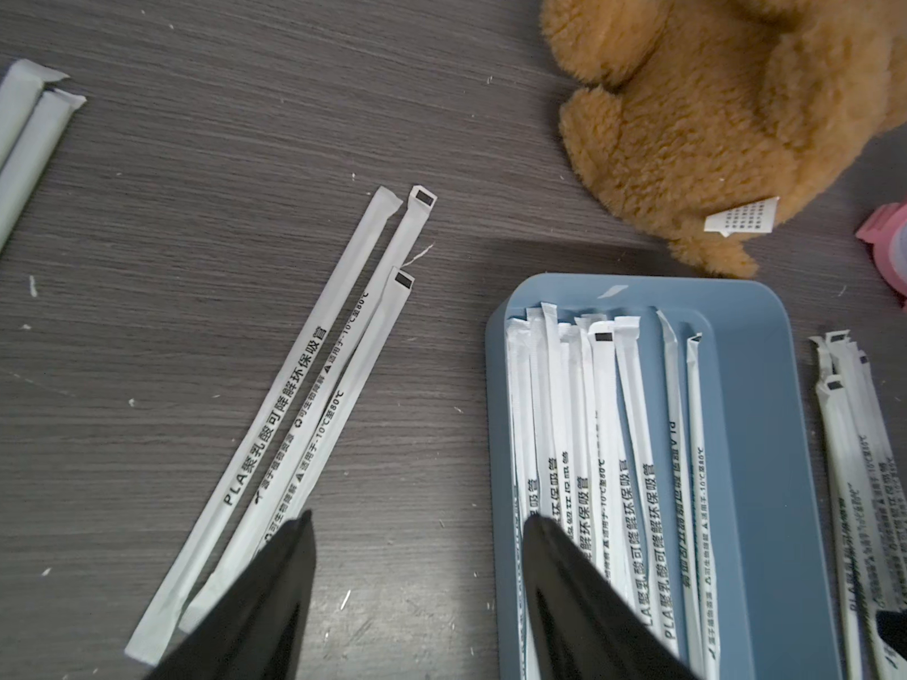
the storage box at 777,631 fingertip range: 268 mm
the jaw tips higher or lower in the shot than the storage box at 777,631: higher
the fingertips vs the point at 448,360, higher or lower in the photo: lower
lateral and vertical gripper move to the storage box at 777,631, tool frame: right: 211 mm / down: 156 mm
